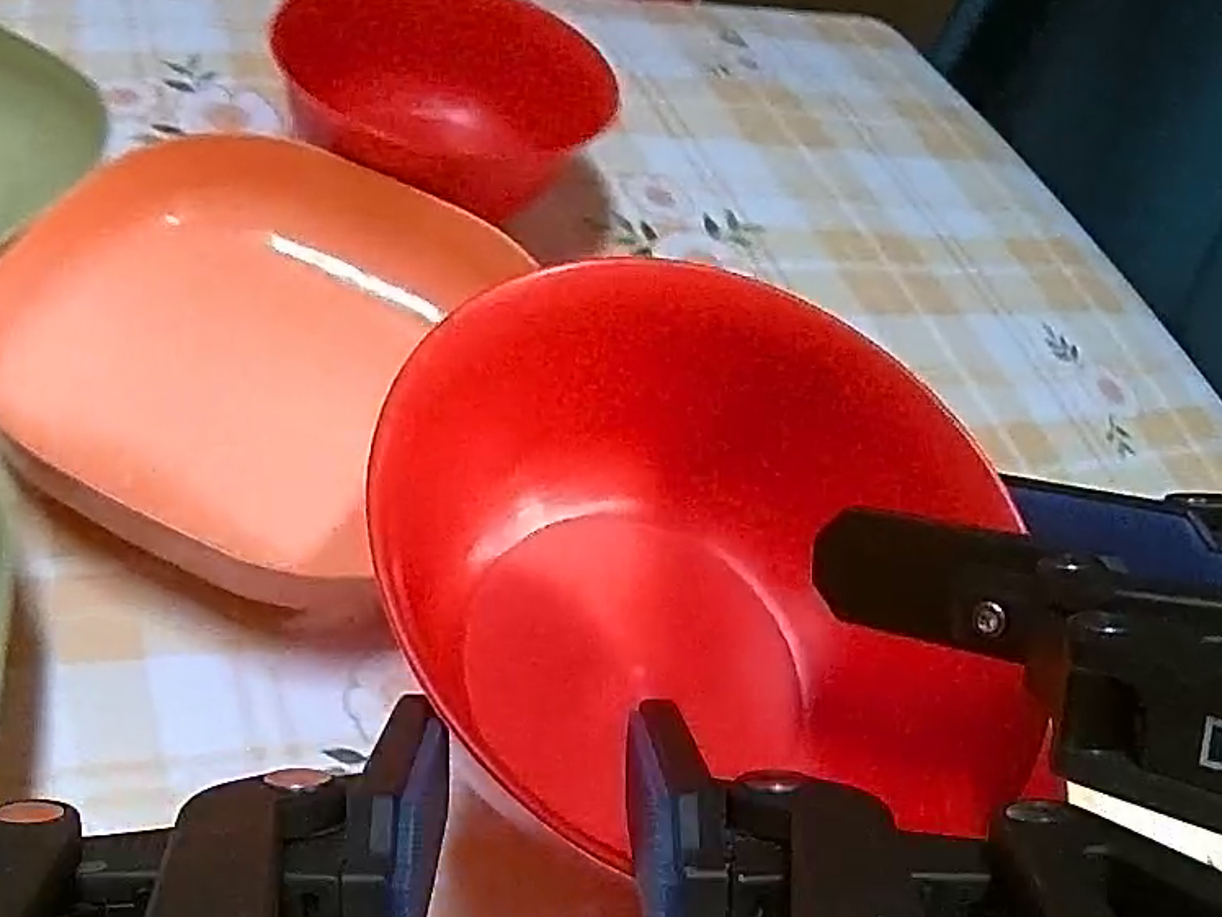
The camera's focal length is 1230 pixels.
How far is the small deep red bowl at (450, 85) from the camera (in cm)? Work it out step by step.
Real size ≈ 11.5 cm
Opposite edges: (277, 7), (587, 146)
Apparent size = √((587 - 277)² + (146 - 7)²) = 340 px
Distance from the camera = focal length × real size / apparent size = 1230 × 11.5 / 340 = 41.6 cm
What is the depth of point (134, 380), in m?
0.32
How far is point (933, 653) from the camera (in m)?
0.20
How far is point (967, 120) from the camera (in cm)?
59.4
